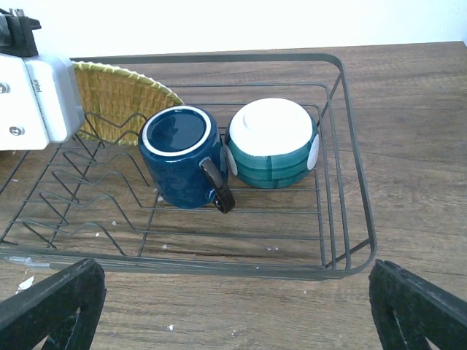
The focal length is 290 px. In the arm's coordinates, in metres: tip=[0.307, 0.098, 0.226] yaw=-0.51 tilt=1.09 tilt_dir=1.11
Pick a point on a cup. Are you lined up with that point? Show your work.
Cup: pixel (271, 135)
Going straight down, the gripper lands at: (257, 348)
Offset right in the image: about 0.027 m
Offset up in the image: about 0.186 m
Image right, in the arm's axes = (cos(yaw), sin(yaw)) = (cos(-0.51), sin(-0.51)) = (0.873, -0.488)
Image up, in the arm's axes = (-sin(yaw), cos(yaw)) = (0.488, 0.873)
Move = offset right * image right + offset up * image up = 0.027 * (0.873, -0.488) + 0.186 * (0.488, 0.873) = (0.114, 0.149) m
Target = tip + move = (0.307, 0.098) + (0.114, 0.149) = (0.421, 0.247) m
Distance to move = sqrt(0.114^2 + 0.149^2) = 0.188 m
Lined up (within 0.02 m)? 0.188 >= 0.02, so no
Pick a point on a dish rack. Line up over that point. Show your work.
Dish rack: pixel (93, 204)
Going straight down, the gripper lands at: (257, 348)
Offset right in the image: about -0.207 m
Offset up in the image: about 0.161 m
Image right, in the arm's axes = (cos(yaw), sin(yaw)) = (cos(-0.51), sin(-0.51)) = (0.873, -0.488)
Image up, in the arm's axes = (-sin(yaw), cos(yaw)) = (0.488, 0.873)
Move = offset right * image right + offset up * image up = -0.207 * (0.873, -0.488) + 0.161 * (0.488, 0.873) = (-0.102, 0.242) m
Target = tip + move = (0.307, 0.098) + (-0.102, 0.242) = (0.205, 0.340) m
Distance to move = sqrt((-0.102)^2 + 0.242^2) = 0.263 m
Already lined up (within 0.02 m)? 0.263 >= 0.02, so no
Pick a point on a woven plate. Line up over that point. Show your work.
Woven plate: pixel (115, 92)
Going straight down, the gripper lands at: (257, 348)
Offset right in the image: about -0.136 m
Offset up in the image: about 0.221 m
Image right, in the arm's axes = (cos(yaw), sin(yaw)) = (cos(-0.51), sin(-0.51)) = (0.873, -0.488)
Image up, in the arm's axes = (-sin(yaw), cos(yaw)) = (0.488, 0.873)
Move = offset right * image right + offset up * image up = -0.136 * (0.873, -0.488) + 0.221 * (0.488, 0.873) = (-0.011, 0.259) m
Target = tip + move = (0.307, 0.098) + (-0.011, 0.259) = (0.296, 0.357) m
Distance to move = sqrt((-0.011)^2 + 0.259^2) = 0.259 m
Already lined up (within 0.02 m)? 0.259 >= 0.02, so no
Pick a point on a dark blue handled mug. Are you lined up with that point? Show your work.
Dark blue handled mug: pixel (180, 145)
Going straight down, the gripper lands at: (257, 348)
Offset right in the image: about -0.063 m
Offset up in the image: about 0.160 m
Image right, in the arm's axes = (cos(yaw), sin(yaw)) = (cos(-0.51), sin(-0.51)) = (0.873, -0.488)
Image up, in the arm's axes = (-sin(yaw), cos(yaw)) = (0.488, 0.873)
Move = offset right * image right + offset up * image up = -0.063 * (0.873, -0.488) + 0.160 * (0.488, 0.873) = (0.023, 0.170) m
Target = tip + move = (0.307, 0.098) + (0.023, 0.170) = (0.330, 0.268) m
Distance to move = sqrt(0.023^2 + 0.170^2) = 0.172 m
Lined up (within 0.02 m)? 0.172 >= 0.02, so no
